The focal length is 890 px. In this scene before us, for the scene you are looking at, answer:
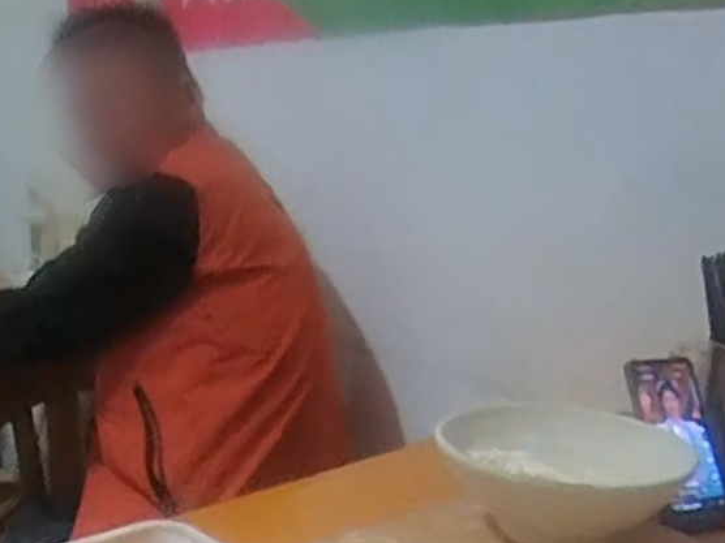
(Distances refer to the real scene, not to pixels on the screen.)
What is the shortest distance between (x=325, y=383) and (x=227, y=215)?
30.6 cm

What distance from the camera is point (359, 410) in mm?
1412

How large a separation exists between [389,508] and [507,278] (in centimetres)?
90.5

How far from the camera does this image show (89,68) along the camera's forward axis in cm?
113.8

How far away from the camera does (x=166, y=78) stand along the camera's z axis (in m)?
1.19

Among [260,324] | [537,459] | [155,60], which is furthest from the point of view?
[260,324]

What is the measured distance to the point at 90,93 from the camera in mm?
1146

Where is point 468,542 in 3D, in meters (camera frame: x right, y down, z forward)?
(0.091, 0.233, 0.748)

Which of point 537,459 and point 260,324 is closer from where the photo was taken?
point 537,459

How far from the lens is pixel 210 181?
1227 millimetres

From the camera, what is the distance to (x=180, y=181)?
1.21 metres

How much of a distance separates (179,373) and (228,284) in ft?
0.48

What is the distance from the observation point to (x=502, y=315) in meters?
1.80

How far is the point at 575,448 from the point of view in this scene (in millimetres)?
843

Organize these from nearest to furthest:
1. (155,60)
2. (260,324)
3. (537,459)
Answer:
(537,459), (155,60), (260,324)

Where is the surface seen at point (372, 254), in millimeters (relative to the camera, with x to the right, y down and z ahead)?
(20, -34, 1879)

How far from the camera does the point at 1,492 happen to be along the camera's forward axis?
8.163ft

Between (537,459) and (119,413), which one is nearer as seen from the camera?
(537,459)

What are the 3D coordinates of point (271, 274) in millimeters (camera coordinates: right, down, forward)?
(-132, 5, 1292)

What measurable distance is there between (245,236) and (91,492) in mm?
445

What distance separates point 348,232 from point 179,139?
0.66m

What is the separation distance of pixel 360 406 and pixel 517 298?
0.49 metres
